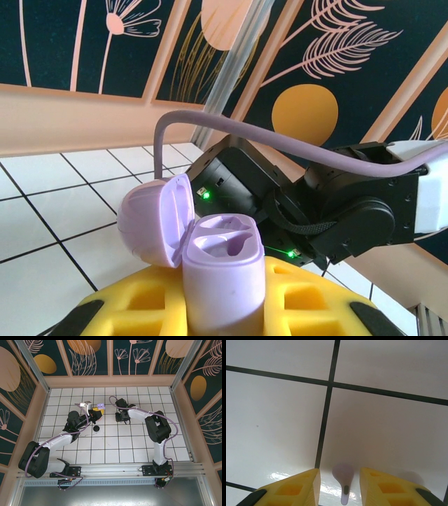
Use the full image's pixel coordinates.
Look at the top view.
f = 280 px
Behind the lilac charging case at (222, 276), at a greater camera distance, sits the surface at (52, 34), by 14 inches.
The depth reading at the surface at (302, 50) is 28 inches.
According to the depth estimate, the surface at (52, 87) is 19 inches from the camera.
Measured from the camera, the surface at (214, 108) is 34 inches away.
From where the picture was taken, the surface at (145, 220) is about 3 inches away.
